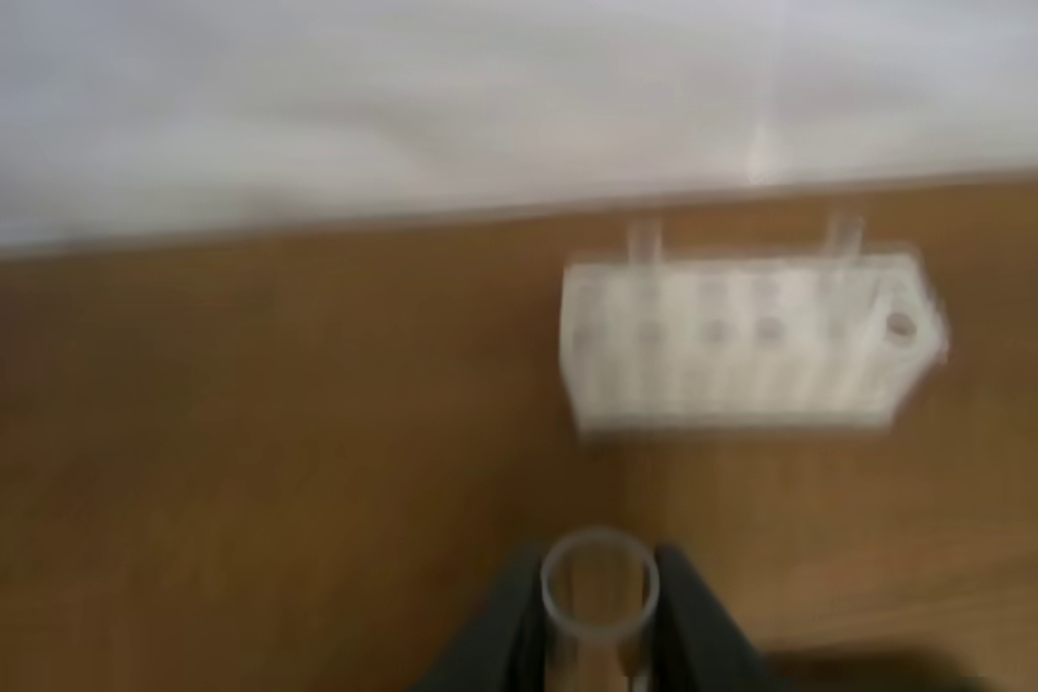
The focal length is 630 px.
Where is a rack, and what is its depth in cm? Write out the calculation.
Position in the image: (742, 346)
Opposite edges: (559, 343), (946, 335)
Apparent span = sqrt((946 - 559)^2 + (343 - 335)^2) = 387 px
True span: about 18.9 cm
Distance = focal length * true span / apparent span = 630 * 18.9 / 387 = 30.8 cm
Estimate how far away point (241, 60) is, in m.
0.376
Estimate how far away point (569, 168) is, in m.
0.458
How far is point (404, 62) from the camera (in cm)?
38.2
